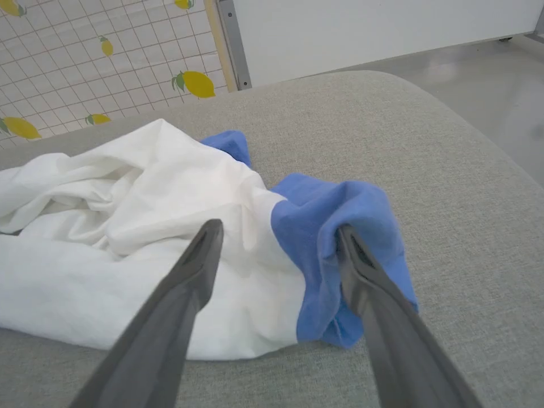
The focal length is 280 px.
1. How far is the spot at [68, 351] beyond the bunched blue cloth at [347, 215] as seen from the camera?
7.3 centimeters.
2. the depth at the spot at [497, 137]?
85.1 centimeters.
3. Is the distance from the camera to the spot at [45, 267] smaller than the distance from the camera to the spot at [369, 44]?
Yes.
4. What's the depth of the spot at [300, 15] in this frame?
92.9 centimeters.
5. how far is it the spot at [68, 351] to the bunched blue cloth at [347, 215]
19.3 centimeters.
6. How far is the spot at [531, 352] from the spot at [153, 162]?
25.5 centimeters.
